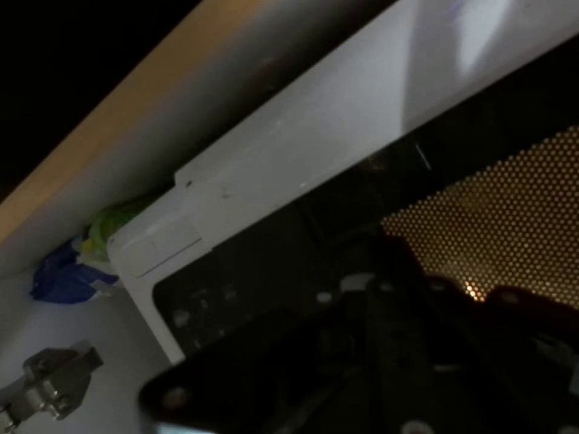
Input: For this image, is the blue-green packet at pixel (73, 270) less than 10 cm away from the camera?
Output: no
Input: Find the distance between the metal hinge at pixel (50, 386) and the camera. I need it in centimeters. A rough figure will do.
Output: 31 cm
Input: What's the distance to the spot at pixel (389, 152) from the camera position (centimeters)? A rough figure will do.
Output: 18 cm
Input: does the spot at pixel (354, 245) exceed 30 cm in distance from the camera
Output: no
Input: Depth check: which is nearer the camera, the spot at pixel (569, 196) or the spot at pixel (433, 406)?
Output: the spot at pixel (433, 406)
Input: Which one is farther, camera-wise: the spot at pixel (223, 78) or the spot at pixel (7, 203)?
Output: the spot at pixel (7, 203)
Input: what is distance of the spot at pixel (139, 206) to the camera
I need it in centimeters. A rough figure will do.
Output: 31 cm
